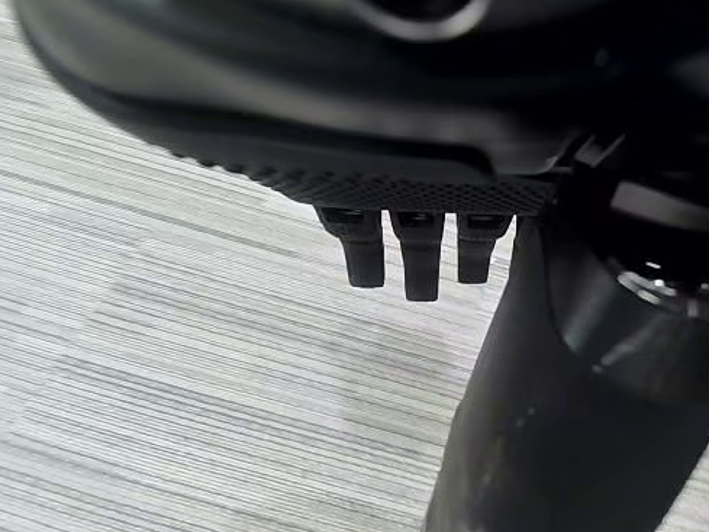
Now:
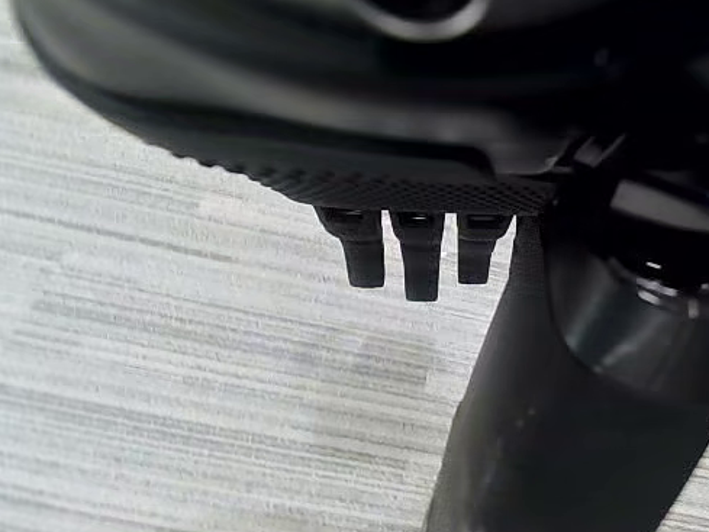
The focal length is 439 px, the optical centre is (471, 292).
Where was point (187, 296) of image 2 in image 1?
[253, 287]
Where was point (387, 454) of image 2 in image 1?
[434, 453]
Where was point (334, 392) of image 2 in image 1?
[386, 389]
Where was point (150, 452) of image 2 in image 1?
[215, 434]
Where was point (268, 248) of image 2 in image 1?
[329, 246]
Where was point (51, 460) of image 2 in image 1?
[125, 434]
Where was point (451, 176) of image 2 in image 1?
on the gripper
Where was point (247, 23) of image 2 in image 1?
on the gripper
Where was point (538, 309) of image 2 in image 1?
on the gripper
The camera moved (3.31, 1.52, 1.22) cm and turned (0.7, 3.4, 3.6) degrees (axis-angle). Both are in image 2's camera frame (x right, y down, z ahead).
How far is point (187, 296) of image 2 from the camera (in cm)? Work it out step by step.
In image 1: (253, 287)
Lens distortion: small
With the camera's turn undone = (253, 287) rotated by (-0.7, -3.4, -3.6) degrees = (220, 307)
Shift in x = 220 - 187 = 33 px
Pixels from centre = 220 - 471 = -251 px
Depth = (focal length × move right - pixels from centre × move ahead) / shift = (439 × 3.31 - (-251) × 1.22) / 33 = (1453.09 - (-306.22)) / 33 = 1759.31 / 33 = 53.3 cm
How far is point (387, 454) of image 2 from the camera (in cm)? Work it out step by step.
In image 1: (434, 453)
Lens distortion: small
With the camera's turn undone = (434, 453) rotated by (-0.7, -3.4, -3.6) degrees = (418, 463)
Shift in x = 418 - 387 = 31 px
Pixels from centre = 418 - 471 = -53 px
Depth = (focal length × move right - pixels from centre × move ahead) / shift = (439 × 3.31 - (-53) × 1.22) / 31 = (1453.09 - (-64.66)) / 31 = 1517.75 / 31 = 49.0 cm
